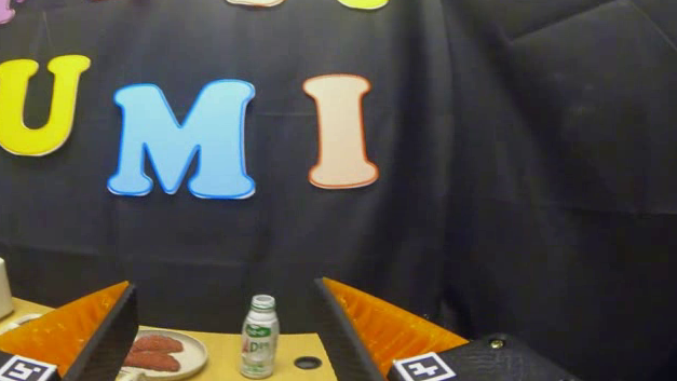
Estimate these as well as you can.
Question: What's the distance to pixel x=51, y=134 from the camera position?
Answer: roughly 63.1cm

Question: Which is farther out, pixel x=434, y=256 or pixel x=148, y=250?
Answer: pixel x=434, y=256

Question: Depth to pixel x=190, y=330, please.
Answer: roughly 73.5cm

